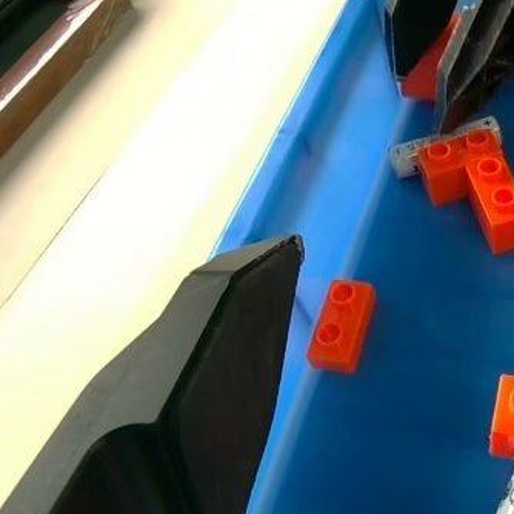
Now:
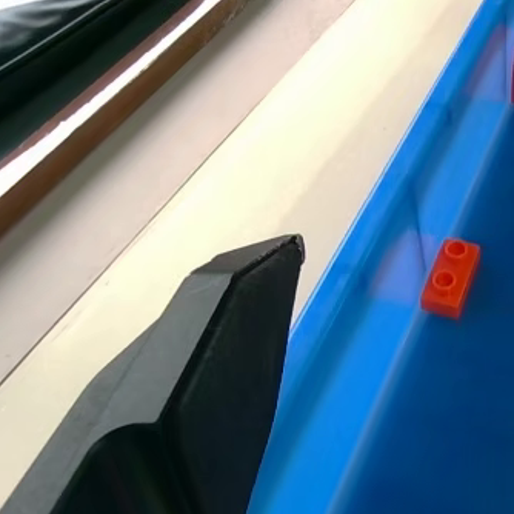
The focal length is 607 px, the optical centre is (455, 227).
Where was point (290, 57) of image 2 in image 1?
[162, 84]
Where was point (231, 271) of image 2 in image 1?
on the gripper
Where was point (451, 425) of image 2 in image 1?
[351, 504]
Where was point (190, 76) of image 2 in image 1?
[51, 121]
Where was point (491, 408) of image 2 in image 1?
[396, 477]
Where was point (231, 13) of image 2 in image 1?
[95, 41]
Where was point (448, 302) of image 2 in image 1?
[338, 358]
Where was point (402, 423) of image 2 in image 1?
[295, 511]
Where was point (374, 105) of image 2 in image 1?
[256, 127]
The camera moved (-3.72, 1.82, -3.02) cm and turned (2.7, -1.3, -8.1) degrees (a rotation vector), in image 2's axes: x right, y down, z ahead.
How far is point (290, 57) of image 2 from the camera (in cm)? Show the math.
In image 1: (162, 84)
Lens distortion: small
With the camera's turn undone = (162, 84) rotated by (-2.7, 1.3, 8.1) degrees = (202, 77)
Disparity in x = 202 − 290 = -88 px
Pixels from centre = 202 − 455 = -253 px
Depth = (focal length × move right − pixels from centre × move ahead) ÷ disparity = (607 × (-3.72) − (-253) × (-3.02)) ÷ (-88) = (-2258.04 − 764.06) ÷ (-88) = -3022.1 ÷ (-88) = 34.3 cm
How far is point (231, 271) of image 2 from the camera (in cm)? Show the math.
In image 1: it moves with the camera, so can't triangulate
Depth ≈ 7.8 cm
